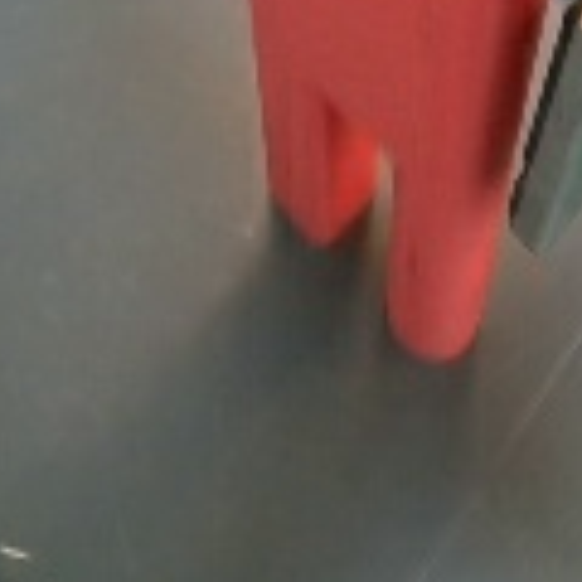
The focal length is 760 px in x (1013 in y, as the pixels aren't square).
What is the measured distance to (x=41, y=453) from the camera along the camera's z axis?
0.185 m

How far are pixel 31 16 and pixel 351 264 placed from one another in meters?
0.123

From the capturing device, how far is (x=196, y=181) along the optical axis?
212mm

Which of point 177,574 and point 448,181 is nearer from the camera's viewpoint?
point 448,181

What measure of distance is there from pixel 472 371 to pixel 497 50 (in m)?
0.083

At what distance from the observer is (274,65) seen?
16.7cm

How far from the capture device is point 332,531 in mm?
175

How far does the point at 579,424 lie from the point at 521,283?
3.0 centimetres

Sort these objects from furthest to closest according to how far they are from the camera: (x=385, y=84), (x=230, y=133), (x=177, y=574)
1. (x=230, y=133)
2. (x=177, y=574)
3. (x=385, y=84)

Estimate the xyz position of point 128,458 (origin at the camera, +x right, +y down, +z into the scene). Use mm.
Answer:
(-38, 29, 184)

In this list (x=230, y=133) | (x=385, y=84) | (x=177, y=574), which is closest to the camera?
(x=385, y=84)

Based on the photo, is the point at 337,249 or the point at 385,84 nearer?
the point at 385,84

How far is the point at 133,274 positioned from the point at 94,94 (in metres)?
0.050

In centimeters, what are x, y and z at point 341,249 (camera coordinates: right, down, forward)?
(1.4, -0.8, 20.1)

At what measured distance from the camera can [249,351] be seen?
0.192 metres

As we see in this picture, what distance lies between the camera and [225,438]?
0.605 feet

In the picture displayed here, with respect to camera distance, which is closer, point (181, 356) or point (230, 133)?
point (181, 356)

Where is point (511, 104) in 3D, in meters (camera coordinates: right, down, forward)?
(0.038, -0.024, 0.127)

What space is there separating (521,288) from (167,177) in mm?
98

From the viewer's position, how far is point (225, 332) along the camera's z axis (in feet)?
0.638

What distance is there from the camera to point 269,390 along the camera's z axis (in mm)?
188

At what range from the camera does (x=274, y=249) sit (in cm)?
20.2

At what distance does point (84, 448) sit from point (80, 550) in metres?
0.018
